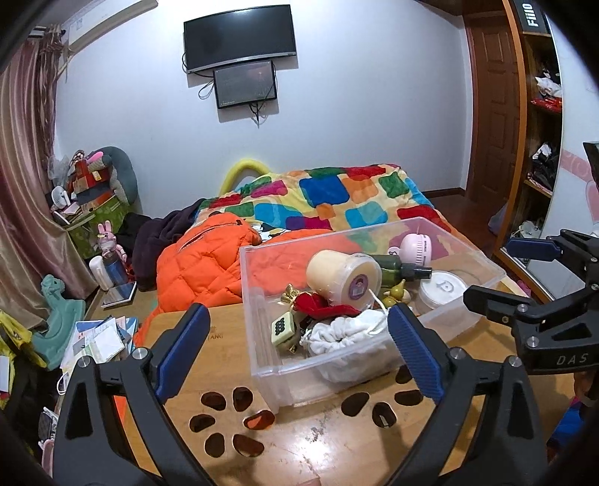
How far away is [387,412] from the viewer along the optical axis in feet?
0.479

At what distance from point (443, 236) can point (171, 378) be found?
12.12 inches

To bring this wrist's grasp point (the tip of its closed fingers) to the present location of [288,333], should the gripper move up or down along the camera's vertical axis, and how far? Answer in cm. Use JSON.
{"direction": "down", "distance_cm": 4.8}

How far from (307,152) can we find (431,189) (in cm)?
133.5

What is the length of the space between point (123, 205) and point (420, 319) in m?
1.783

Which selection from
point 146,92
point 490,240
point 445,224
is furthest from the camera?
point 490,240

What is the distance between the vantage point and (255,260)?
258mm

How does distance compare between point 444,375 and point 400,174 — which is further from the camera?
point 400,174

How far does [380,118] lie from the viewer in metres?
1.543

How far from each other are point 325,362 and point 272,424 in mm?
89

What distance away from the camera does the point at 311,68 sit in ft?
4.139

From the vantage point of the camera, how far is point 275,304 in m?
0.273

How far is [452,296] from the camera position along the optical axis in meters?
0.210

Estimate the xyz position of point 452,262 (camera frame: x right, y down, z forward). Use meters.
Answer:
(0.195, 0.027, 0.247)

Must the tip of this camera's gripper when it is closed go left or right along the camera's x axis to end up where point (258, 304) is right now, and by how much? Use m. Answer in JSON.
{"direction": "left", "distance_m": 0.046}

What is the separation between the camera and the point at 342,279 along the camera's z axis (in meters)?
0.206

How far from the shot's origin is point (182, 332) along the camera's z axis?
0.260 ft

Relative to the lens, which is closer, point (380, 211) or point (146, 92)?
point (380, 211)

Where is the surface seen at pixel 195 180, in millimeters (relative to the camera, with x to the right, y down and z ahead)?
(-761, -451, 1523)

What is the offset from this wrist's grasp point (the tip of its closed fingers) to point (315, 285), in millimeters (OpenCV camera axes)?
(17, 11, 109)

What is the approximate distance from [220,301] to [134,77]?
1.783 meters

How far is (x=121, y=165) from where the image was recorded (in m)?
1.206

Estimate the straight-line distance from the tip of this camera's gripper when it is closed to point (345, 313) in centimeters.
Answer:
7.4

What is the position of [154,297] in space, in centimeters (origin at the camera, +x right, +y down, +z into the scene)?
(-53.5, 20.4, 70.7)

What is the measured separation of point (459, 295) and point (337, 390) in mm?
168

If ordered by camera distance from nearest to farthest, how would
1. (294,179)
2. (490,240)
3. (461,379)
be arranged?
1. (461,379)
2. (294,179)
3. (490,240)
